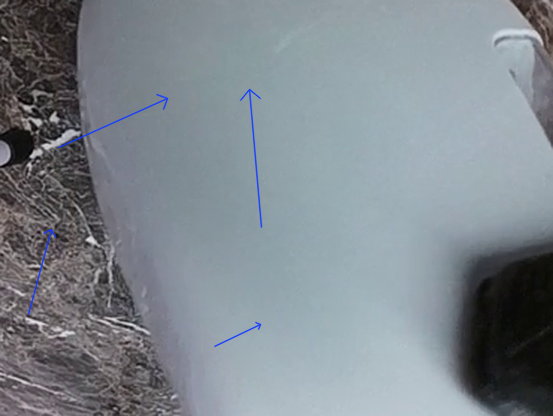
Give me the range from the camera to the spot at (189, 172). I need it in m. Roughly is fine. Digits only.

0.07

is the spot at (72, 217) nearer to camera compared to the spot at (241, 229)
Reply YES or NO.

NO

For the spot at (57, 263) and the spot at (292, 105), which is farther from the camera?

spot at (57, 263)

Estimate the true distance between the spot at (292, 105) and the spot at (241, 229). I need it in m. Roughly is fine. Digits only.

0.02

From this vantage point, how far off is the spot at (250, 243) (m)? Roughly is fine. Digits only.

0.06

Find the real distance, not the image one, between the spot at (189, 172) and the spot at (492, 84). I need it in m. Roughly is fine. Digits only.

0.05

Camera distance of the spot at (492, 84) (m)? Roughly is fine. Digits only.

0.08

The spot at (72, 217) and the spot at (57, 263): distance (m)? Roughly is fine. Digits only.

0.05

